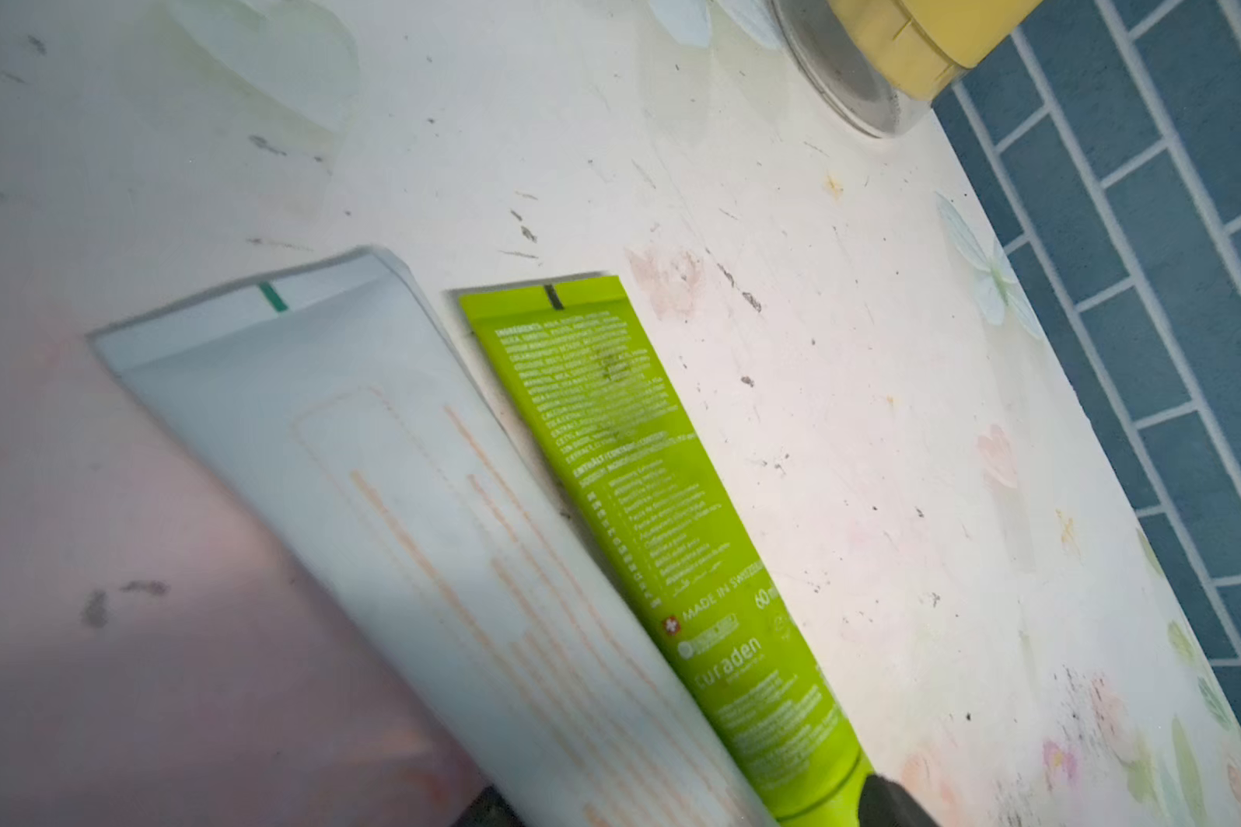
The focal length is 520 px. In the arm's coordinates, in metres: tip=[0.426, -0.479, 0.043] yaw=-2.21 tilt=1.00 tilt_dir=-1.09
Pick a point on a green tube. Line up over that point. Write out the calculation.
Green tube: pixel (563, 336)
Going straight down, the gripper lands at: (693, 778)
Error right in the picture ≈ -0.026 m
Error up in the picture ≈ 0.092 m
Picture right, in the arm's axes = (cos(yaw), sin(yaw)) = (cos(-2.21), sin(-2.21)) = (-0.597, -0.803)
Picture up, in the arm's axes = (-sin(yaw), cos(yaw)) = (0.803, -0.597)
Move = error right × picture right + error up × picture up = -0.026 × (-0.597, -0.803) + 0.092 × (0.803, -0.597) = (0.089, -0.034) m
New position = tip + move = (0.426, -0.479) + (0.089, -0.034) = (0.515, -0.513) m
Length of the move = √(0.089² + (-0.034)²) = 0.095 m
Lined up before moving (within 0.02 m)? 0.095 ≥ 0.02, so no
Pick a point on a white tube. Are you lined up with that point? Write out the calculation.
White tube: pixel (304, 375)
Going straight down, the gripper lands at: (693, 778)
Error right in the picture ≈ -0.074 m
Error up in the picture ≈ 0.064 m
Picture right, in the arm's axes = (cos(yaw), sin(yaw)) = (cos(-2.21), sin(-2.21)) = (-0.597, -0.803)
Picture up, in the arm's axes = (-sin(yaw), cos(yaw)) = (0.803, -0.597)
Move = error right × picture right + error up × picture up = -0.074 × (-0.597, -0.803) + 0.064 × (0.803, -0.597) = (0.096, 0.021) m
New position = tip + move = (0.426, -0.479) + (0.096, 0.021) = (0.522, -0.458) m
Length of the move = √(0.096² + 0.021²) = 0.098 m
Lined up (within 0.02 m)? 0.098 ≥ 0.02, so no
